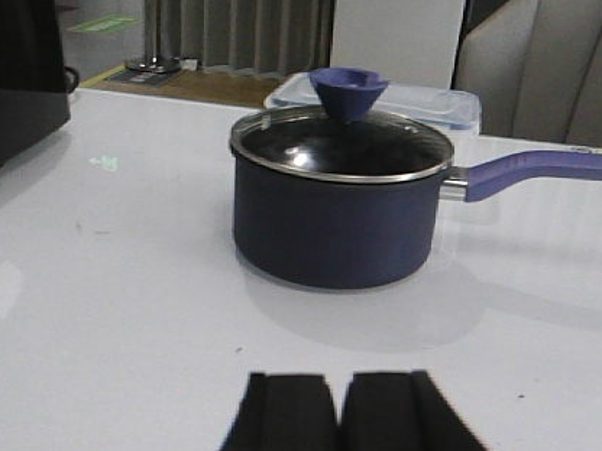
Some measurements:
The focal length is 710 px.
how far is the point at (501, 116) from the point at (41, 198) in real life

121.8 centimetres

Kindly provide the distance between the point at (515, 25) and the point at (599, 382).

126.3 centimetres

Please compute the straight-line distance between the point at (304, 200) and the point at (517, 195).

30.7 centimetres

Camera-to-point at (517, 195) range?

70.6 centimetres

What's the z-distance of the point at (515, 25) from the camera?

154.8 centimetres

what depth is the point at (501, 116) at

160.7 centimetres

